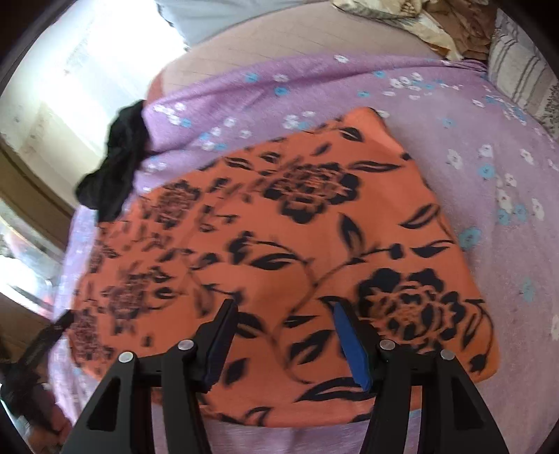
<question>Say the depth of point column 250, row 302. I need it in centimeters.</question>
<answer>Somewhere near 13.7 centimeters.</answer>
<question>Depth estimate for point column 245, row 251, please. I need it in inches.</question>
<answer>The camera is 6.1 inches from point column 245, row 251.</answer>
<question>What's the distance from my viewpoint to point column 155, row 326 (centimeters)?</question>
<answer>Roughly 14.3 centimeters from the viewpoint.</answer>
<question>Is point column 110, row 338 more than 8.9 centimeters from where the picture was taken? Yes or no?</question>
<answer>Yes.</answer>
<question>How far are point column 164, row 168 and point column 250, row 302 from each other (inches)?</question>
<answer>The distance is about 13.7 inches.</answer>
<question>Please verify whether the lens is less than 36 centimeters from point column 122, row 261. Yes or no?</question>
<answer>Yes.</answer>
